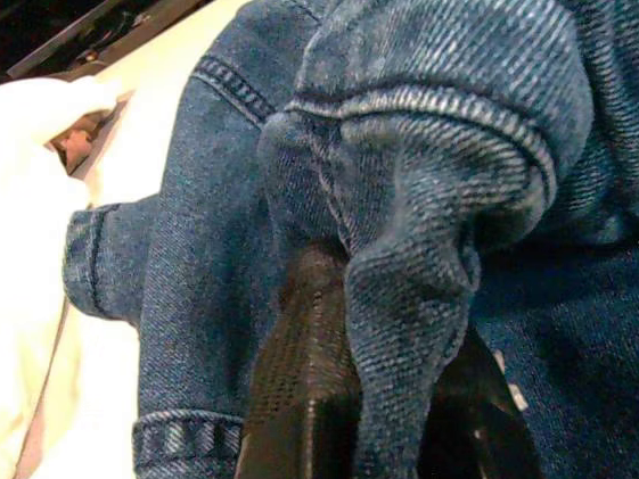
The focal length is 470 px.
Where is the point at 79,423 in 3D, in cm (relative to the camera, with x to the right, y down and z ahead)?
(-11.3, 8.6, 21.8)

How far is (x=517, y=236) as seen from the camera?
63 mm

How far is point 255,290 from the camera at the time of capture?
109mm

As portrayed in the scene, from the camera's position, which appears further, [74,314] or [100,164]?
[100,164]

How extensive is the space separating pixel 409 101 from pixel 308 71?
0.081 feet

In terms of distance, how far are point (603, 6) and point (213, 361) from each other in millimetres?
91

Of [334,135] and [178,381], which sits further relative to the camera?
[178,381]

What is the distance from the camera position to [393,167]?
0.060 meters

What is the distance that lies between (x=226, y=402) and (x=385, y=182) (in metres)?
0.060

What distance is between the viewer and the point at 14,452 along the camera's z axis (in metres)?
0.207

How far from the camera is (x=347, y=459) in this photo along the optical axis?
0.175 ft

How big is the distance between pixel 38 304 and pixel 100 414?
88 mm

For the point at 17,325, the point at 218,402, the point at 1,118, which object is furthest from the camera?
the point at 1,118

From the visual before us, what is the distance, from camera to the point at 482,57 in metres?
0.053

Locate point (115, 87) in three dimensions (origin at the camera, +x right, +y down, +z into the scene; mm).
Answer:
(-244, -183, 549)

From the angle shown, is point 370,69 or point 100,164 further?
point 100,164

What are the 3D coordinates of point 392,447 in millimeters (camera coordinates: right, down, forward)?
(8, 24, 54)

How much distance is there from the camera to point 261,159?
95mm

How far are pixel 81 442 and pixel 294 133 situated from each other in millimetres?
199

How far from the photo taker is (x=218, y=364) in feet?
0.324

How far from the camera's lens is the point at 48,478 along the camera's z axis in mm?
205

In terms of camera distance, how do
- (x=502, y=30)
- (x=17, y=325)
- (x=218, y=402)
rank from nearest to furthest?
(x=502, y=30) < (x=218, y=402) < (x=17, y=325)

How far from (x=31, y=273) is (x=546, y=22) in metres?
0.302
